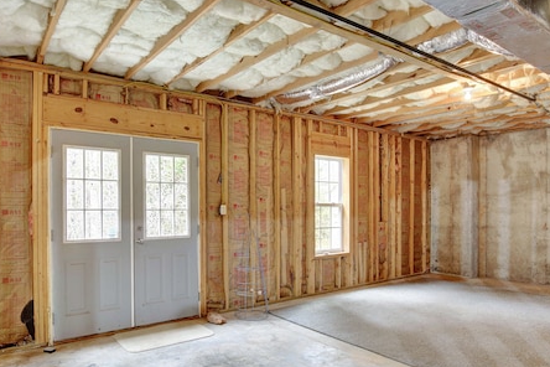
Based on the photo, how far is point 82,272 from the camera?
12.2ft

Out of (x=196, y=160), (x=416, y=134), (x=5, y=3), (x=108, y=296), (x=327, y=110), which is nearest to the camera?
(x=5, y=3)

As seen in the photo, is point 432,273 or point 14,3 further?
point 432,273

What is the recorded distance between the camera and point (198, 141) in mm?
4678

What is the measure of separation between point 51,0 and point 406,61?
2.90 metres

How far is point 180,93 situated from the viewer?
4.52 m

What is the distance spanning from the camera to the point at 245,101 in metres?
5.21

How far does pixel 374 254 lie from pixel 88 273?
15.7ft

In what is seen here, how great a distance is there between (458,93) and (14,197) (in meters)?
5.14

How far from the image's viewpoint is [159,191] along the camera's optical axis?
4348 millimetres

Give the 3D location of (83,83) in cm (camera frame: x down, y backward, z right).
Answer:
(-105, -388, -203)

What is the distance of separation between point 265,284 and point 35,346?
2829 mm

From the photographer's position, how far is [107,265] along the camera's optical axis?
387 cm

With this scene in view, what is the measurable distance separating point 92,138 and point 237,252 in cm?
231

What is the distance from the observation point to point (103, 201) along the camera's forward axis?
3923 mm

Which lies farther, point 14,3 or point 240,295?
point 240,295

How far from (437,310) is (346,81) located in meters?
3.16

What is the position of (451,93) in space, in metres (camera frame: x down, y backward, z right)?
(-1.09, -4.95, 2.15)

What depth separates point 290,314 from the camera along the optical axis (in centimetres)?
478

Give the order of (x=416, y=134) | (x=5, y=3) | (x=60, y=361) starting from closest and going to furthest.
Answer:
(x=5, y=3)
(x=60, y=361)
(x=416, y=134)

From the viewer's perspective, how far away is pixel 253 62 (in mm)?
3697

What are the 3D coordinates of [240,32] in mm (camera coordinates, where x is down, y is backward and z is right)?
(-1211, -3104, -286)

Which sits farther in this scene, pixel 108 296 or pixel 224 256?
pixel 224 256
